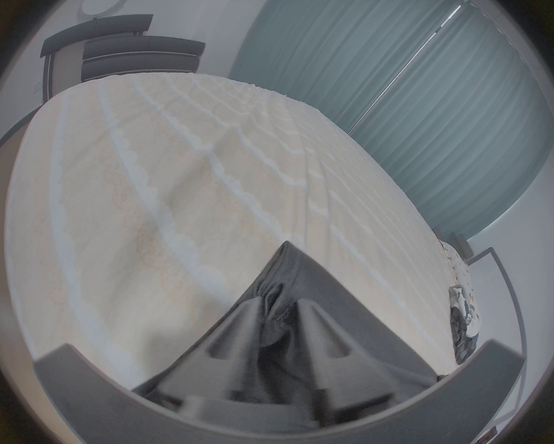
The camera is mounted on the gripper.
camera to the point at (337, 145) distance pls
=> about 49.1 cm
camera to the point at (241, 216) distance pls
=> about 13.5 cm
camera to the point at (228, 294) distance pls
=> about 9.4 cm
